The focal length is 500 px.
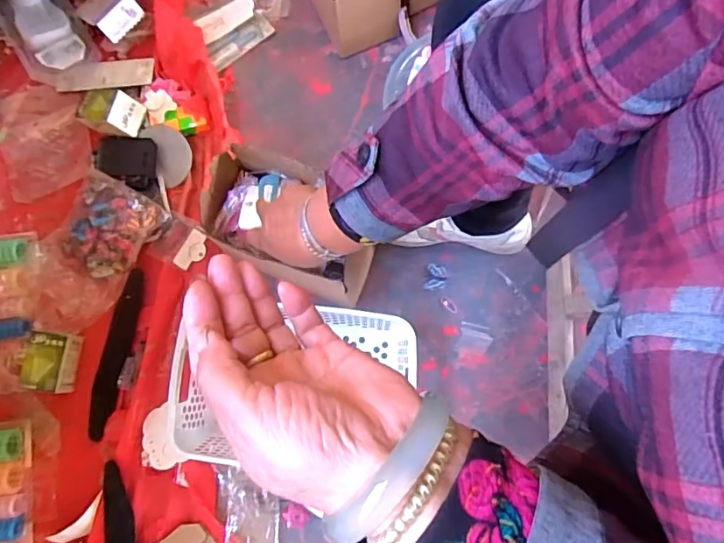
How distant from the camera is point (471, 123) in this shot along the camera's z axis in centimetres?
29.7

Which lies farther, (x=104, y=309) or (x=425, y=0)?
(x=425, y=0)

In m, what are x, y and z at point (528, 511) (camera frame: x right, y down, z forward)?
(0.068, 0.098, 0.205)

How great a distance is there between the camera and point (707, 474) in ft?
0.598

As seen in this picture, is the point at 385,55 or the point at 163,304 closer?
the point at 163,304

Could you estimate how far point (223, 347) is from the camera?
224mm

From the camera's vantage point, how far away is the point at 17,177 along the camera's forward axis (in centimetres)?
78.6

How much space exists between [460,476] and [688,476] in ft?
0.279

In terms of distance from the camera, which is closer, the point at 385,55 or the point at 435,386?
the point at 435,386

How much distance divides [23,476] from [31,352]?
0.173 meters

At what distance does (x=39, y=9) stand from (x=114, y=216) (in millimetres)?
386

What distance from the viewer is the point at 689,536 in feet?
0.626

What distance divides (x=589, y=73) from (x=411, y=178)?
14.1cm

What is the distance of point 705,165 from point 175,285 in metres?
0.676

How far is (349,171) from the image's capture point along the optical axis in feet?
1.240

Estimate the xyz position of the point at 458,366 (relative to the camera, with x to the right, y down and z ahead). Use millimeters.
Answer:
(136, 135, 711)

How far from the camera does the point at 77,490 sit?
2.221ft

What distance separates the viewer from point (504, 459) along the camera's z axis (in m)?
0.221

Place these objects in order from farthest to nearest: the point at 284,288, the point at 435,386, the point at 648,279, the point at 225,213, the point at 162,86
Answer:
the point at 162,86, the point at 435,386, the point at 225,213, the point at 284,288, the point at 648,279

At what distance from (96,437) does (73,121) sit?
1.572 feet

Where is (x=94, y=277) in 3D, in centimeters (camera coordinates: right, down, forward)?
(-38.8, 0.8, 72.7)

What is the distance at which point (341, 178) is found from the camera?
38.5cm

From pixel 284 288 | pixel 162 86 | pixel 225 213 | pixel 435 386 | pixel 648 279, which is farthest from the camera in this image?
pixel 162 86
